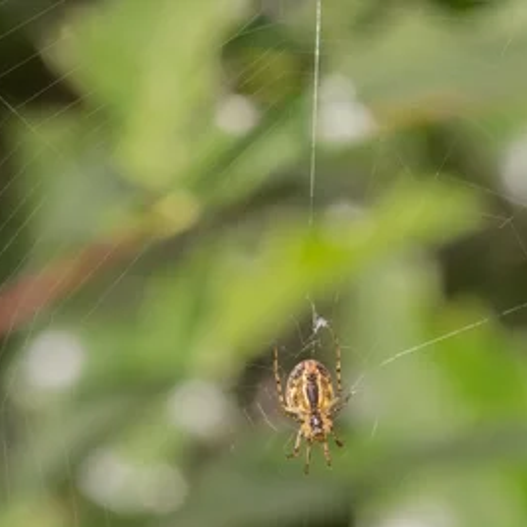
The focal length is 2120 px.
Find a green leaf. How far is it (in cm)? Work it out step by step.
Position in the image: (319, 262)
Opposite edges: (195, 341), (463, 187)
Apparent size = sqrt((463 - 195)**2 + (341 - 187)**2) = 309 px
Physical size ~ 3.7 cm
Distance from the camera = focal length * physical size / apparent size = 2120 * 3.7 / 309 = 25.4 cm
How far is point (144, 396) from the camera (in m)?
0.267
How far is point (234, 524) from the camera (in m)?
0.269
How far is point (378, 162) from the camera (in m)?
0.275
